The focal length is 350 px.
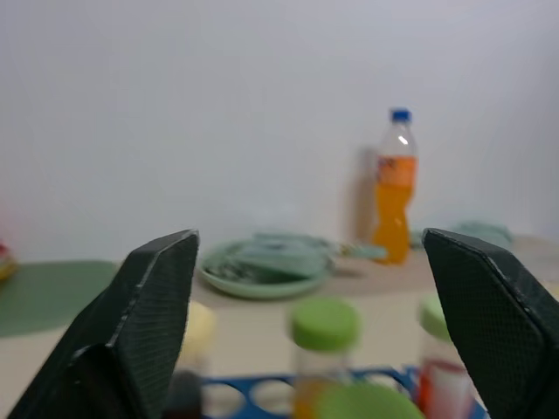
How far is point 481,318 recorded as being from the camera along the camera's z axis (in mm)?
73

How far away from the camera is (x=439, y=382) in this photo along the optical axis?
0.598 feet

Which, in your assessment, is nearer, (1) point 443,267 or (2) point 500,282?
(2) point 500,282

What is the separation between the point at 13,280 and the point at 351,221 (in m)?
0.532

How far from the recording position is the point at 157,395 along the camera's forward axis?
6.9 cm

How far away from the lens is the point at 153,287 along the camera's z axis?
0.069 meters

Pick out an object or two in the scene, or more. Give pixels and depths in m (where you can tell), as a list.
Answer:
- rack [261, 389]
- dish [266, 266]: 0.456 m
- bottle [395, 188]: 0.558 m

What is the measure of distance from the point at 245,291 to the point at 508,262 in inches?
15.27

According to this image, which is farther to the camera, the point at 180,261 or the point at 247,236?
the point at 247,236

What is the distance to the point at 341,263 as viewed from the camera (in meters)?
0.540

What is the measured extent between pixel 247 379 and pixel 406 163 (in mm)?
439

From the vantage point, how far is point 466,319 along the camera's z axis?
0.079m

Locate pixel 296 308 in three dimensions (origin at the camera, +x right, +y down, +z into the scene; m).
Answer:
(0.008, 0.049, 0.174)

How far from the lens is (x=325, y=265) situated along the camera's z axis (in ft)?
1.564

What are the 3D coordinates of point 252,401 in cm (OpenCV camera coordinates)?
(-1.6, 11.5, 20.6)

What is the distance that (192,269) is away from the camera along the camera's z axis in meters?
0.098

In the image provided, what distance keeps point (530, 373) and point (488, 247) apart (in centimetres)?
2.6

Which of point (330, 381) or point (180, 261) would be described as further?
point (330, 381)
